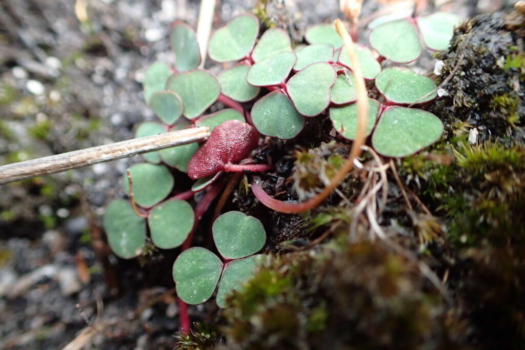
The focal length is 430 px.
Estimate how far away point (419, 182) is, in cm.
5.0
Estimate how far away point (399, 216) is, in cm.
5.0
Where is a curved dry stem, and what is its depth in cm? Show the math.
Position in the image: (354, 148)
Edge pixels: (297, 213), (354, 44)
Apparent size = √((354 − 297)² + (213 − 44)²) = 178 px
Actual size ≈ 2.0 cm
Distance from the camera = focal length × actual size / apparent size = 430 × 2.0 / 178 = 4.8 cm
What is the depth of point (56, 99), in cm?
8.1
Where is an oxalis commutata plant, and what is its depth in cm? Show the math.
Position in the image: (247, 130)
Edge pixels: (108, 241), (439, 13)
Apparent size = √((439 − 108)² + (241 − 13)²) = 402 px
Actual size ≈ 5.6 cm
Distance from the camera = focal length × actual size / apparent size = 430 × 5.6 / 402 = 6.0 cm
